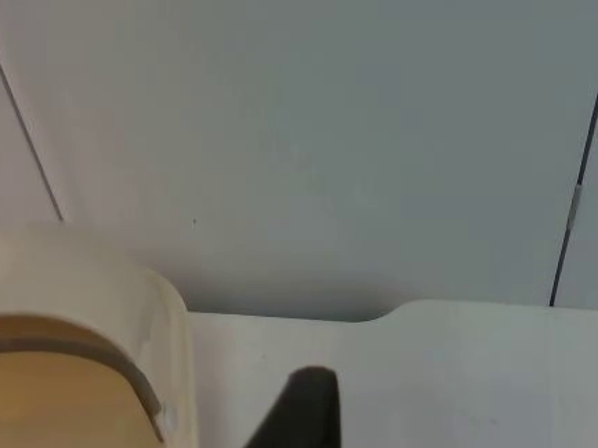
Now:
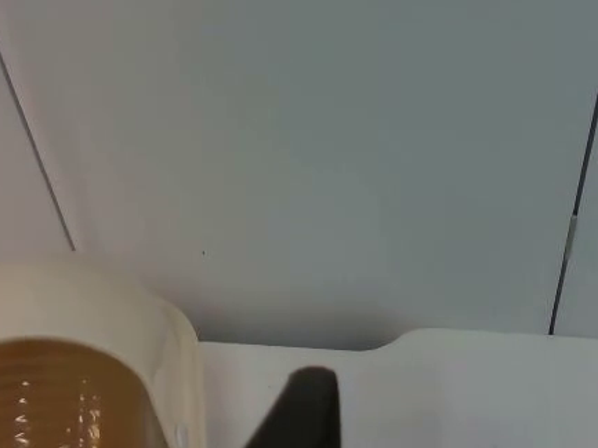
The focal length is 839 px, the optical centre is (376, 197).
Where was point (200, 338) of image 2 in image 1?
[190, 308]
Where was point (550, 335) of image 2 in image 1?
[550, 307]
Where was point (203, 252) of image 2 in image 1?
[194, 220]
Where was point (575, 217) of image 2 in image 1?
[579, 186]
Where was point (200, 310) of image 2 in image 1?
[192, 279]
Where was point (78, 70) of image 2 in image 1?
[61, 30]
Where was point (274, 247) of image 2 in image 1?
[266, 216]
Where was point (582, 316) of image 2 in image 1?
[581, 288]
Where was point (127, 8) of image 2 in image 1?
out of view
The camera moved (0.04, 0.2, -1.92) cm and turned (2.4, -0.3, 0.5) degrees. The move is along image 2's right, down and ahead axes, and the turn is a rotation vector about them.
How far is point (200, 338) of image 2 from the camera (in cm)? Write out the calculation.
In image 1: (190, 308)
Lens distortion: small
With the camera's turn undone = (190, 308) rotated by (-2.4, 0.3, -0.5) degrees = (195, 345)
Parallax in y = 345 - 338 = 7 px, too small to triangulate
Depth by eye ≈ 76.5 cm
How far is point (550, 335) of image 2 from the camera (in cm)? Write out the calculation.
In image 1: (550, 307)
Lens distortion: small
With the camera's turn undone = (550, 307) rotated by (-2.4, 0.3, -0.5) degrees = (557, 342)
Parallax in x = 557 - 550 = 7 px, too small to triangulate
Depth by eye ≈ 72.0 cm
